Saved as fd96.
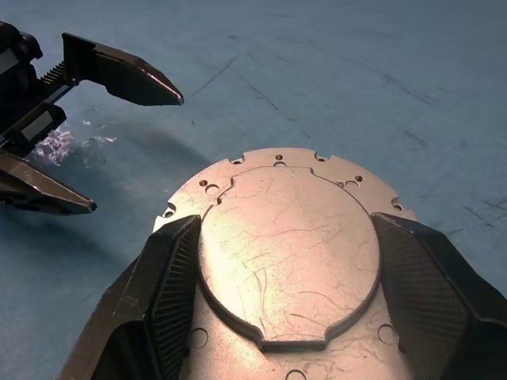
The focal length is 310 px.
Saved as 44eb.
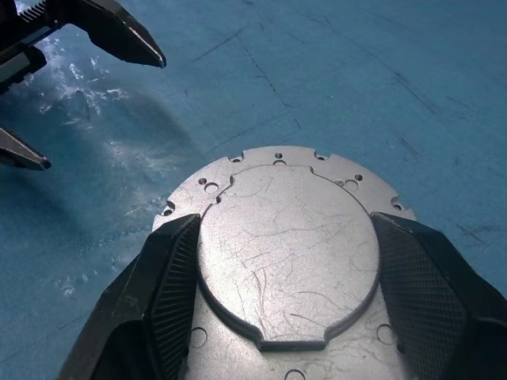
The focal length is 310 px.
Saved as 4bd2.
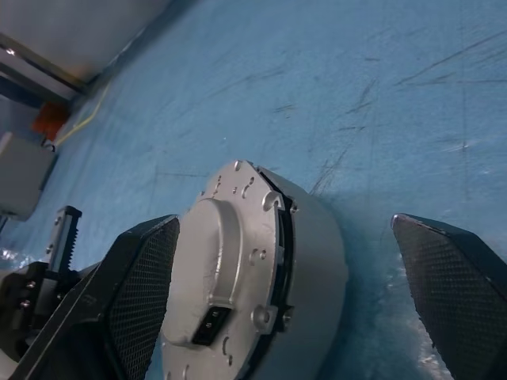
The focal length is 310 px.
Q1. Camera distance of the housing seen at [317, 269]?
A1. 9.9 cm

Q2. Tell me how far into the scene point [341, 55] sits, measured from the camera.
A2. 19.3 cm

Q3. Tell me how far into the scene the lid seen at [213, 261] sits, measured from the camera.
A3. 11.1 cm

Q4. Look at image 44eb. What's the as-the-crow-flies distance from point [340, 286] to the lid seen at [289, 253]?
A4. 1.7 cm

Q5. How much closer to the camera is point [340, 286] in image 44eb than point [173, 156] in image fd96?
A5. 11.0 cm

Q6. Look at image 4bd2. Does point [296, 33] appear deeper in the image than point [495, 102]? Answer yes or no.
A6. yes

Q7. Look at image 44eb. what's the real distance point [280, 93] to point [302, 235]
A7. 13.5 cm

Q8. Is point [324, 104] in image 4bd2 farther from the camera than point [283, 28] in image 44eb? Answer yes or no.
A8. no

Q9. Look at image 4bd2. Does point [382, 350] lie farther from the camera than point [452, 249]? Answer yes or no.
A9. yes

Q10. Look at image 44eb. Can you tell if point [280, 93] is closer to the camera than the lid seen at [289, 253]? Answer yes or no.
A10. no

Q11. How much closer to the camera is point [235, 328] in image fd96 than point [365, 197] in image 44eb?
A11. 2.7 cm

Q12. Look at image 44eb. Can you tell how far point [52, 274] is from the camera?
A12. 13.3 cm

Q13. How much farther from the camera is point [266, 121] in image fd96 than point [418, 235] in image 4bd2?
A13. 12.2 cm

